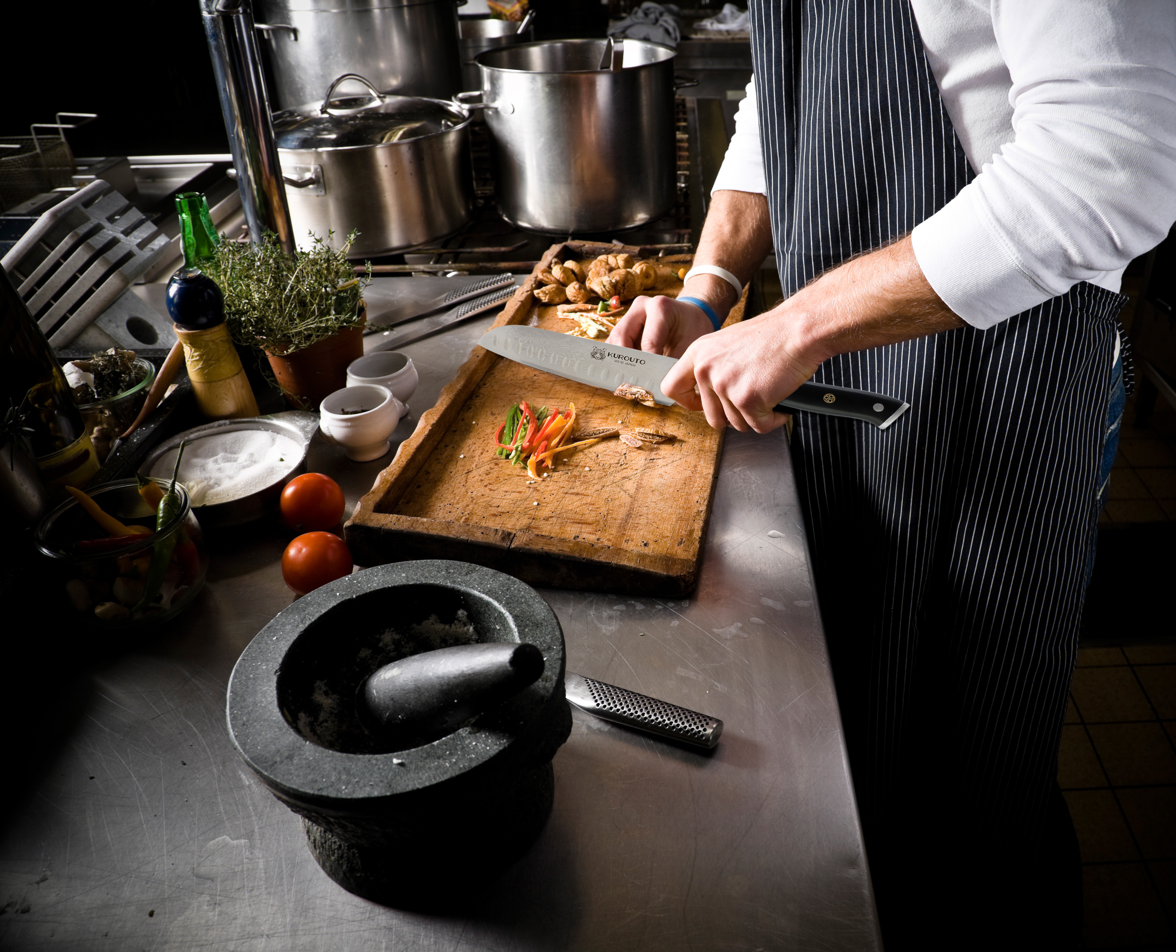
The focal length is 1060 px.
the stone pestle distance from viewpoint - 60.2 centimetres.
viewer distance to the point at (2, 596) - 73.7 centimetres.
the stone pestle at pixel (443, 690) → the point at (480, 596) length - 7.1 centimetres.
